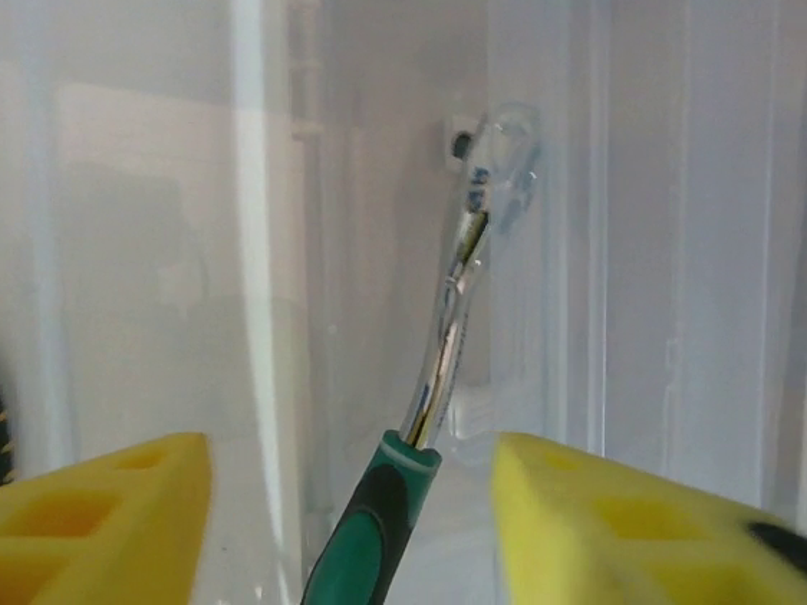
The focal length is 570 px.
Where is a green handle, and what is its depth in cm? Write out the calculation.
Location: (355, 568)
Opposite edges: (342, 514), (406, 545)
Span in the image = √((406 − 342)² + (545 − 514)²) = 71 px
Actual span ≈ 1.6 cm
Distance from the camera = focal length × actual span / span in the image = 570 × 1.6 / 71 = 12.8 cm
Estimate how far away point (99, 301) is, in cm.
18.4
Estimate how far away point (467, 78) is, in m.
0.234
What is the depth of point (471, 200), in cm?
13.1
